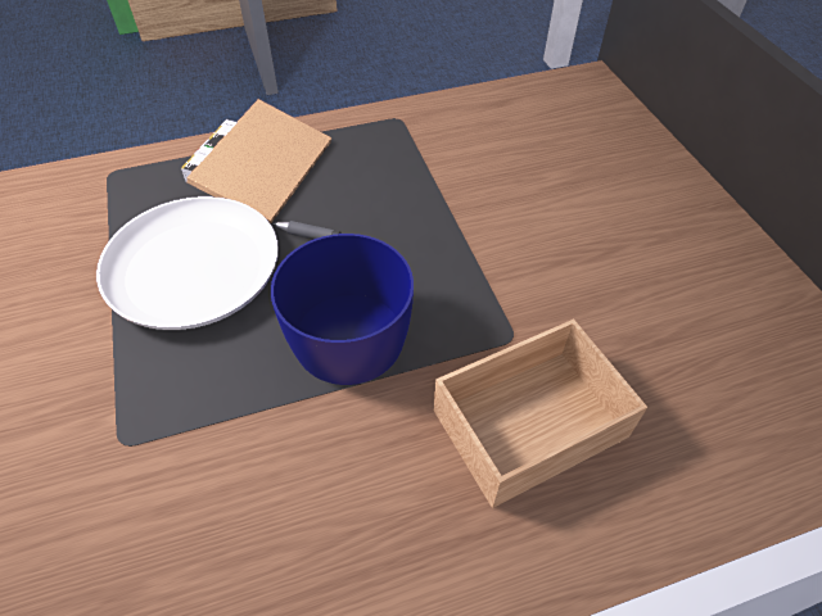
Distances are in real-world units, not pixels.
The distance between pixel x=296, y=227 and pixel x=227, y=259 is 8.8 cm.
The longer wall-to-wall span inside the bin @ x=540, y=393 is 14.6 cm.
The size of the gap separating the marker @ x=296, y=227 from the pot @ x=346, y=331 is 7.4 cm.
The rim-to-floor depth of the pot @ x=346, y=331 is 8.6 cm.
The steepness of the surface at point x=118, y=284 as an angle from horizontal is 26°.
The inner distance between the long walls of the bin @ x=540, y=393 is 10.2 cm.
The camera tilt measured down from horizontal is 52°.
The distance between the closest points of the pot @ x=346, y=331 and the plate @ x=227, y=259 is 4.3 cm.
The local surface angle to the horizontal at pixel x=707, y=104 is 90°.
